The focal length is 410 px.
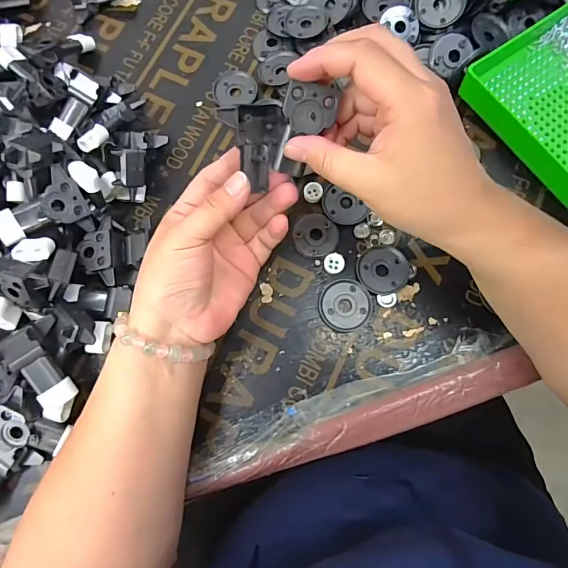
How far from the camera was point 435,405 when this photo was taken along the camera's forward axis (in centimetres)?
33.1

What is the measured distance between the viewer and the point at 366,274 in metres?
0.355

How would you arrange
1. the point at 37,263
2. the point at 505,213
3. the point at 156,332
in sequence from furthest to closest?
the point at 37,263, the point at 156,332, the point at 505,213

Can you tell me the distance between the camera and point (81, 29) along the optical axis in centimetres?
41.5

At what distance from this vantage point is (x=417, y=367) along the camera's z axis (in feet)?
1.130

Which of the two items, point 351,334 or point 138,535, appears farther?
point 351,334

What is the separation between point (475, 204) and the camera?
8.92 inches

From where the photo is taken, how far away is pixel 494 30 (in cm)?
37.8

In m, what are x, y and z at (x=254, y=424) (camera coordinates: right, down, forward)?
(-0.024, 0.113, 0.344)

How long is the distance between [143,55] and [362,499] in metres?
0.460

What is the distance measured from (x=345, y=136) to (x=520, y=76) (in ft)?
0.740

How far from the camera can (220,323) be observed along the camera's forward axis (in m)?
0.275

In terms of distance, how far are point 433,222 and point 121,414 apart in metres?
0.226

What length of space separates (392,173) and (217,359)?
21.1 centimetres

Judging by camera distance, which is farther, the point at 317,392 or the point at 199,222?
the point at 317,392

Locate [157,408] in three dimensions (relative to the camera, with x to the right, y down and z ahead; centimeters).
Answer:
(-8.3, 8.0, 27.4)

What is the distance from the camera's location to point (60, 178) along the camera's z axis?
0.319 metres

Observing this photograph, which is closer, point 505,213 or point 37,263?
point 505,213

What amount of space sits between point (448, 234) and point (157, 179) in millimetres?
269

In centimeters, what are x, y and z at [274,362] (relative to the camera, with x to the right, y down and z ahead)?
(-0.9, 6.4, 35.1)

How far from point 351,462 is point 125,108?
14.72 inches

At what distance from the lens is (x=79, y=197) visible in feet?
1.073

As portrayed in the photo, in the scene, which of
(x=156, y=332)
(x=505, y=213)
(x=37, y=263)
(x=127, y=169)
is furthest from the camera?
(x=127, y=169)
